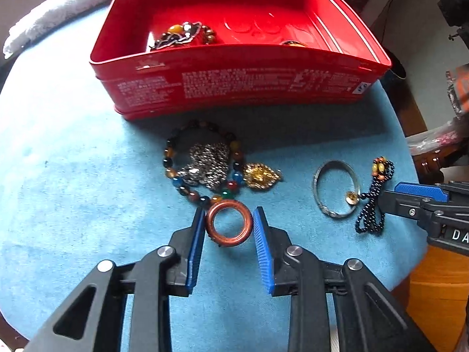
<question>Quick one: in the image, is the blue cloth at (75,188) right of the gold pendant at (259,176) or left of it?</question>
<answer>left</answer>
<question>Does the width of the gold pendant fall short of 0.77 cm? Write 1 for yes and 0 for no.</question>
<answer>0</answer>
